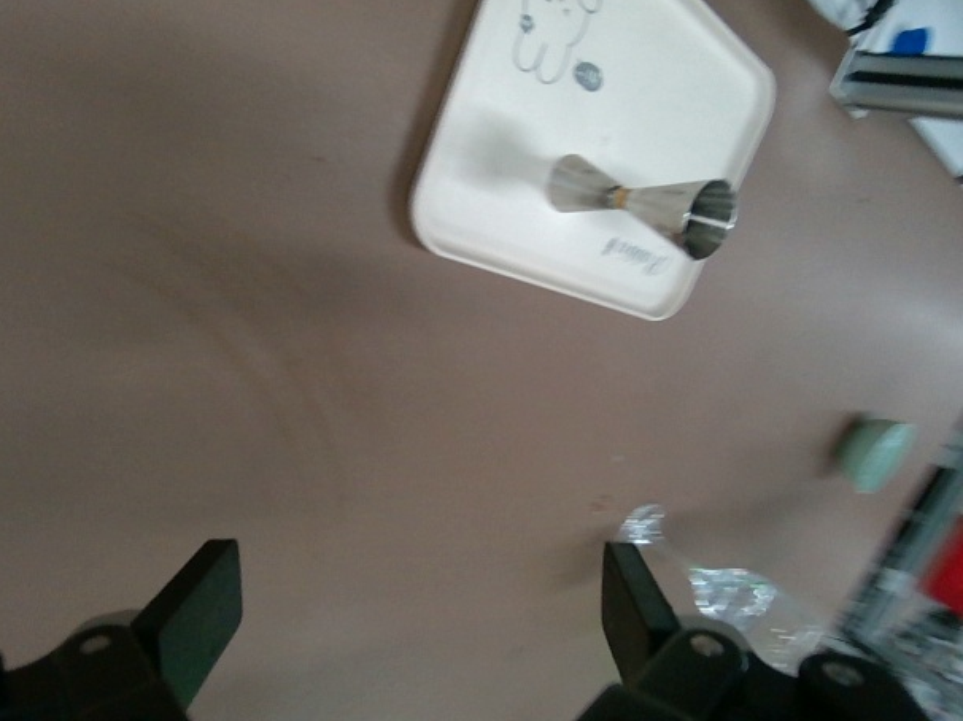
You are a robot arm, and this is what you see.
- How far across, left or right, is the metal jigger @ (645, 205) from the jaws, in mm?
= 121 to the right
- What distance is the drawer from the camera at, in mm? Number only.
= not in the image
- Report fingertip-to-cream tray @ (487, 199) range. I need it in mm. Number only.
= 284
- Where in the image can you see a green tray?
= not in frame
